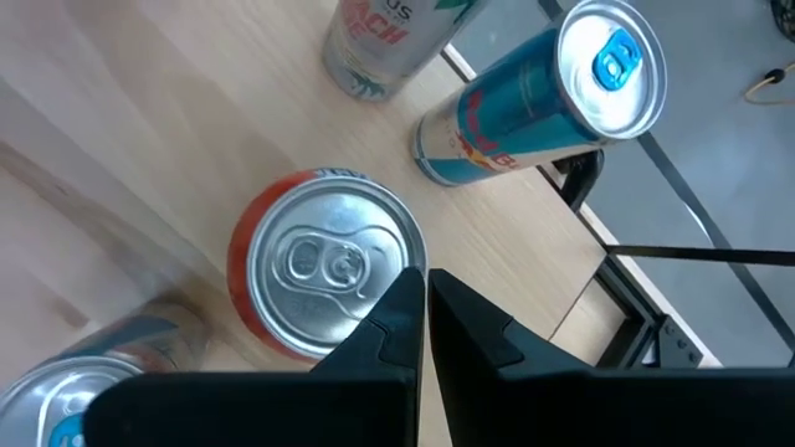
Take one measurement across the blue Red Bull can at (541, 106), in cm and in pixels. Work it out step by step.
Physical size ~ 4.9 cm
Edges: (506, 56), (576, 154)
Apparent size = sqrt((576 - 506)**2 + (154 - 56)**2) = 120 px
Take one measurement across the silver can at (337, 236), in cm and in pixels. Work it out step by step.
Physical size ~ 5.8 cm
Edges: (242, 318), (389, 192)
Apparent size = sqrt((389 - 242)**2 + (318 - 192)**2) = 194 px
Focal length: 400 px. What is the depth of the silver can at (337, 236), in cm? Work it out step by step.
Distance from the camera = focal length * physical size / apparent size = 400 * 5.8 / 194 = 12.0 cm
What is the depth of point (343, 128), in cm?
24.6
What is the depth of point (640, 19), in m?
0.149
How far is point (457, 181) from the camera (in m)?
0.246
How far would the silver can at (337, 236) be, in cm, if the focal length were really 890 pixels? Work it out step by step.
Distance from the camera = focal length * physical size / apparent size = 890 * 5.8 / 194 = 26.6 cm
